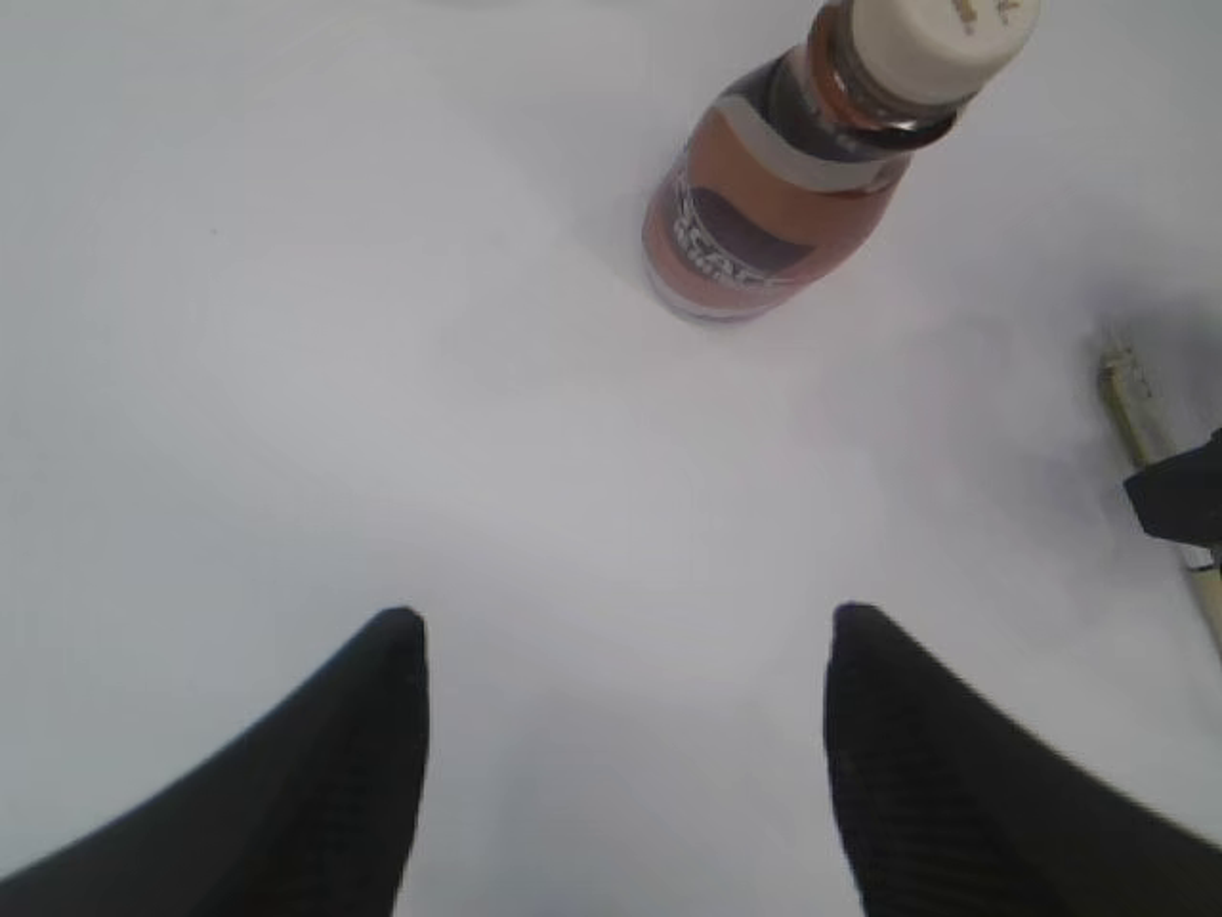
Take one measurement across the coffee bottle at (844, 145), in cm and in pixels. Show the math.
Actual size ≈ 4.4 cm
Edges: (755, 71), (897, 188)
Apparent size = √((897 − 755)² + (188 − 71)²) = 184 px
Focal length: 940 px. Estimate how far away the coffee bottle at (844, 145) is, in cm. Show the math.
Distance = focal length × actual size ÷ apparent size = 940 × 4.4 ÷ 184 = 22.5 cm
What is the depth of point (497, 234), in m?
0.312
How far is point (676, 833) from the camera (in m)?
0.302
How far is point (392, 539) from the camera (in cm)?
29.5
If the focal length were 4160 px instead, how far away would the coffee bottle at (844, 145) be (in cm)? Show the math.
Distance = focal length × actual size ÷ apparent size = 4160 × 4.4 ÷ 184 = 99.5 cm
